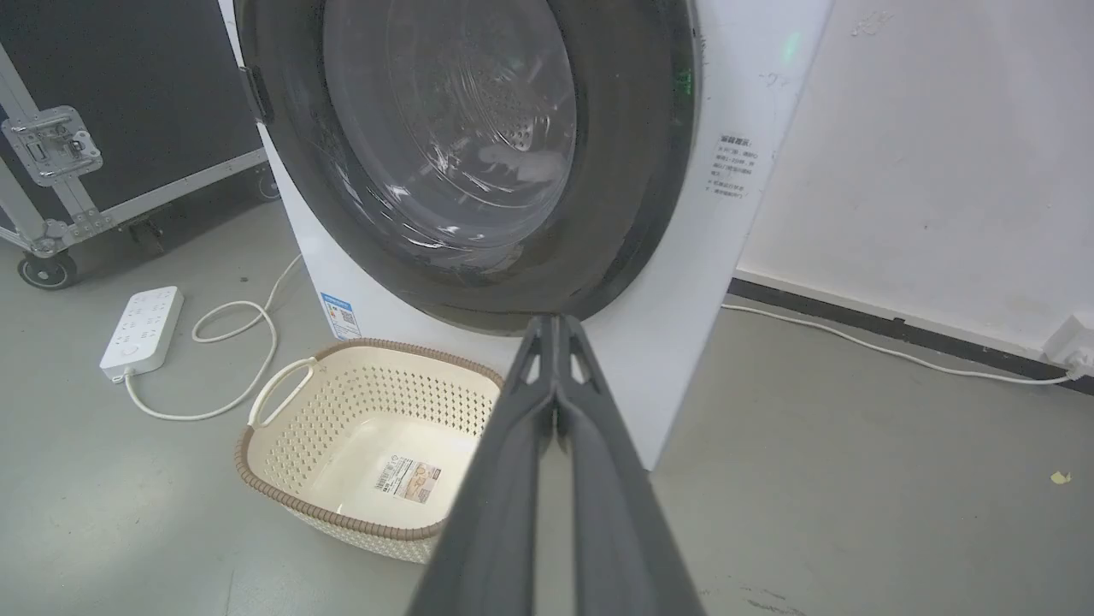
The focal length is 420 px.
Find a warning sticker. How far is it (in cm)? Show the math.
Location: (408, 477)
Edges: (382, 470), (433, 486)
Apparent span = sqrt((433 - 382)^2 + (486 - 470)^2) = 53 px
Actual span: about 8.0 cm
Distance from the camera = focal length * actual span / apparent span = 420 * 8.0 / 53 = 63.4 cm
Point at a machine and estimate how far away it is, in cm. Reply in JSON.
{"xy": [522, 144], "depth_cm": 42.9}
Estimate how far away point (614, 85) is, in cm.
29.0
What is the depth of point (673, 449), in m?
0.661
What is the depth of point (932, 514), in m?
0.579
